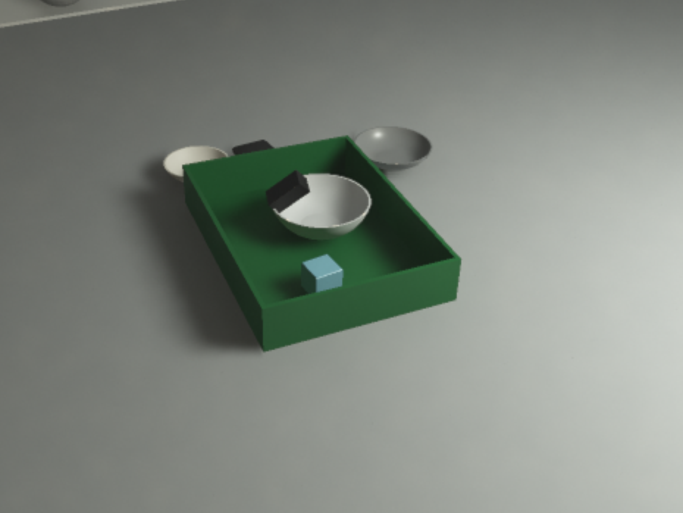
**Is the bowl at (394,147) less than 2 ft from the camera?
1. Yes 2. No**
2

**Is the spot at pixel (257,253) less than 1.9 ft from the camera?
1. No 2. Yes**
1

**Is the block at (287,191) less than 3.2 ft from the camera?
1. No 2. Yes**
1

